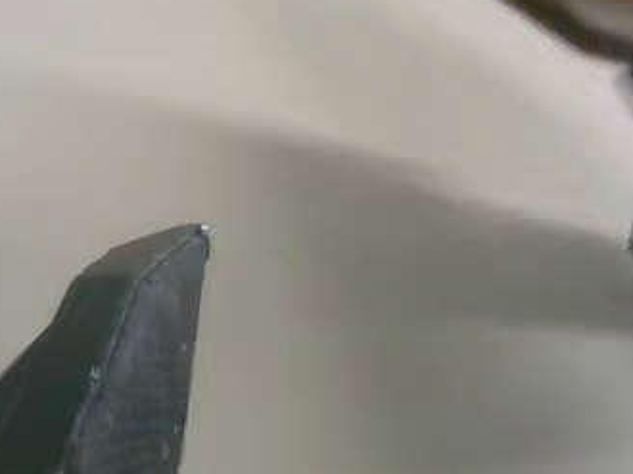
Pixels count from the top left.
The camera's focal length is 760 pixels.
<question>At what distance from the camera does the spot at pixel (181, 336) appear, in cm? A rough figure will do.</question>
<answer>9 cm</answer>
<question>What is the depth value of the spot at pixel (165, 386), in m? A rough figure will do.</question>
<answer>0.08 m</answer>
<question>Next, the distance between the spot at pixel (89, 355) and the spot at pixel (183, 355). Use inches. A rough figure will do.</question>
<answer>1 in</answer>
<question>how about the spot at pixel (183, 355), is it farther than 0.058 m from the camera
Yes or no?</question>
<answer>Yes</answer>
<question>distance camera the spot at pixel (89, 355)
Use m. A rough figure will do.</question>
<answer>0.07 m</answer>
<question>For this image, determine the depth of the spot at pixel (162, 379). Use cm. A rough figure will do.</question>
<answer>8 cm</answer>
